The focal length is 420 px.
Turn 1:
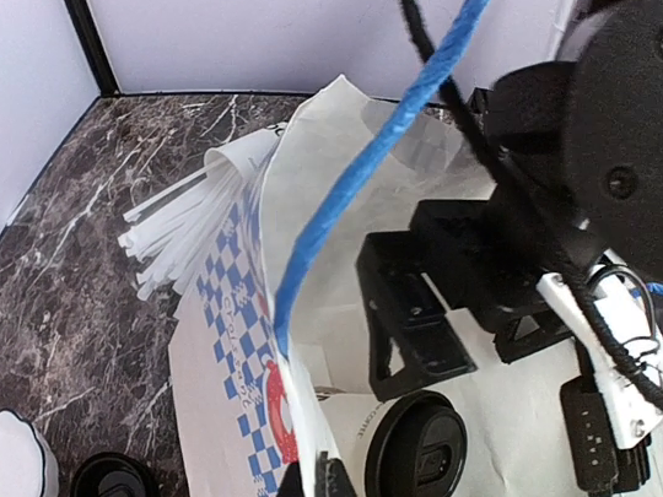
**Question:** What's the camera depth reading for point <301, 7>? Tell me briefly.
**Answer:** 60.6 centimeters.

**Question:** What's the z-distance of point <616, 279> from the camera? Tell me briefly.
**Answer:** 15.2 centimeters, roughly.

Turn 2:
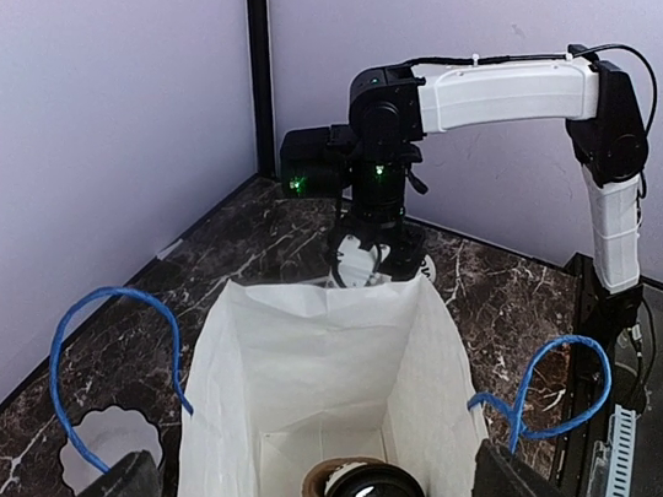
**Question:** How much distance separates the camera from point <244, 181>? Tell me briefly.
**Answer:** It's about 95.1 centimeters away.

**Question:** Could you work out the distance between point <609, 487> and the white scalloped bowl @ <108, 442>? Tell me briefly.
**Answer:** About 65.1 centimeters.

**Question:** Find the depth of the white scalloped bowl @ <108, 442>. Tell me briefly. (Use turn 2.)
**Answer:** 44.1 centimeters or so.

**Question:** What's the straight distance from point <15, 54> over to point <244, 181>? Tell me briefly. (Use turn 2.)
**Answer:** Roughly 60.7 centimeters in a straight line.

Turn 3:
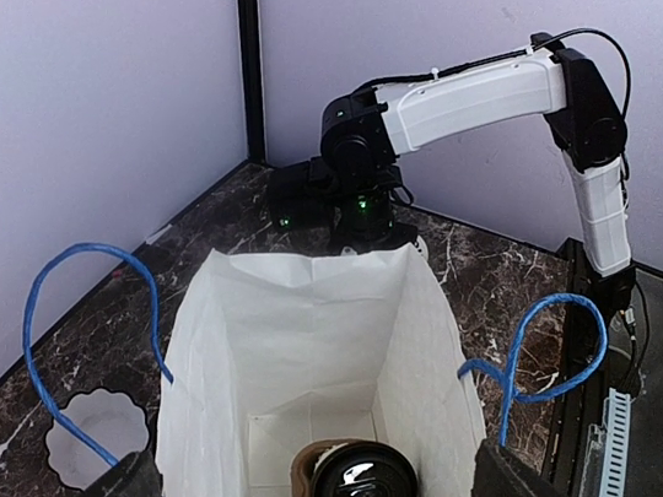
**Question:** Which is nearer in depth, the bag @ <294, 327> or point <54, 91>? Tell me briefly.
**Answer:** The bag @ <294, 327>, I think.

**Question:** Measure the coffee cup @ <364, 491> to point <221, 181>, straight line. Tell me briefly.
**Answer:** That's roughly 72.1 centimeters.

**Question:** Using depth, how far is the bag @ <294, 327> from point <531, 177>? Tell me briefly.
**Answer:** Close to 60.1 centimeters.

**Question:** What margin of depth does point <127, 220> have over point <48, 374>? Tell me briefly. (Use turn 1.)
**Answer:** Something like 11.5 centimeters.

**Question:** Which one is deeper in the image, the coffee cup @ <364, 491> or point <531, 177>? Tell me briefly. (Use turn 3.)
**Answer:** Point <531, 177> is farther.

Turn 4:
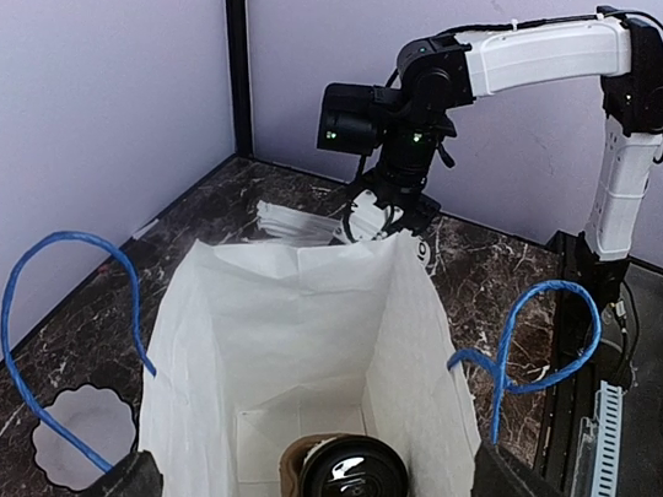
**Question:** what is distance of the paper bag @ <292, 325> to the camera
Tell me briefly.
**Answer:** Roughly 35.4 centimeters.

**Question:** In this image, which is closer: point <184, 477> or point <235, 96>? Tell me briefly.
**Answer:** The nearer one is point <184, 477>.

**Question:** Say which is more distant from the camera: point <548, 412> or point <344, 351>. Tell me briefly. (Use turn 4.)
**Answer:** Point <548, 412>, by depth.

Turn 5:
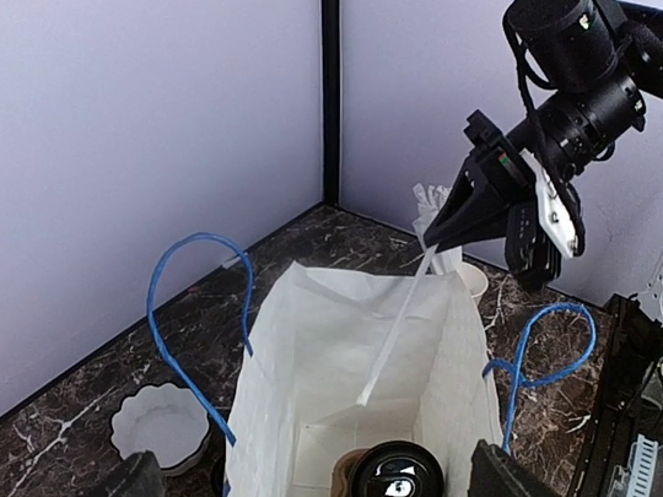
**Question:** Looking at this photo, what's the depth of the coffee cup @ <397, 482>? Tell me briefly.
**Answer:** 32.8 centimeters or so.

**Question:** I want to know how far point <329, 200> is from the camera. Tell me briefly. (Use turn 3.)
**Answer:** Its depth is about 43.1 centimeters.

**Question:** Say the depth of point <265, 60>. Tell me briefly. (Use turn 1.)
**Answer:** I'd say 69.9 centimeters.

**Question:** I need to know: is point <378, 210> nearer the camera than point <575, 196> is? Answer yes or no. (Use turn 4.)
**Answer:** Yes

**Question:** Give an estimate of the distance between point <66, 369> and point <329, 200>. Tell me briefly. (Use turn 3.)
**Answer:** 44.1 centimeters

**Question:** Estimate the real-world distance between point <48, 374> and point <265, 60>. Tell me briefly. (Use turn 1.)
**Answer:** 60.9 centimeters or so.

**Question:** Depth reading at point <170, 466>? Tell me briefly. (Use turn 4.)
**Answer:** 19.6 centimeters or so.

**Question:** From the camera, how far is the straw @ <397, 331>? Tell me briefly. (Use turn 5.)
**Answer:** 40.6 centimeters or so.

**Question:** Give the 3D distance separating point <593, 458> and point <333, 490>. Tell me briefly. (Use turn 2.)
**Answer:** I get 38.3 centimeters.

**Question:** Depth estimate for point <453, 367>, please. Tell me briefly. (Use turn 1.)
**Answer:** Depth: 14.7 centimeters.

